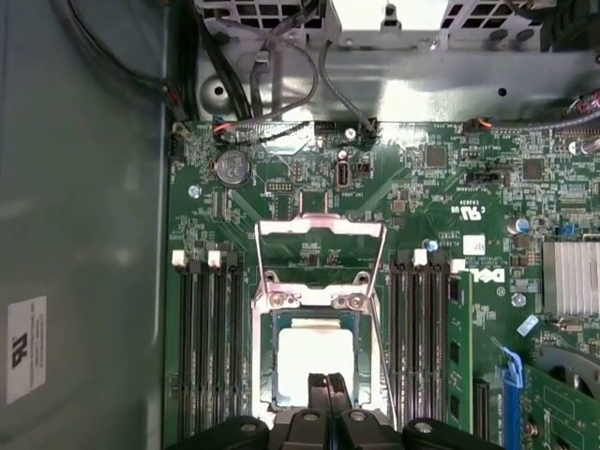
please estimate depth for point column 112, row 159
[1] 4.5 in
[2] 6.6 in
2
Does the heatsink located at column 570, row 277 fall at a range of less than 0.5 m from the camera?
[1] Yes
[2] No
1
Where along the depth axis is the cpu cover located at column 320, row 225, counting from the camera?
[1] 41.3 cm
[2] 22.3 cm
2
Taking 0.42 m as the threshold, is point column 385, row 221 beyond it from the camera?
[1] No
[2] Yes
1
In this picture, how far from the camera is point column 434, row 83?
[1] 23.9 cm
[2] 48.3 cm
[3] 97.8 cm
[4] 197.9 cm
1
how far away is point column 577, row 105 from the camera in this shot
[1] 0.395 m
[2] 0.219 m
2
